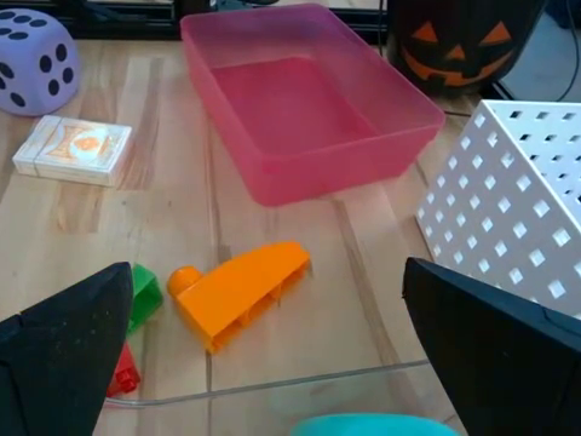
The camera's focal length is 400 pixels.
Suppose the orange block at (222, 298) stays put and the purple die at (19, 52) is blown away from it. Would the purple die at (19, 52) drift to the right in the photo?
No
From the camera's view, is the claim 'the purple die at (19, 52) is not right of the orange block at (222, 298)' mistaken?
No
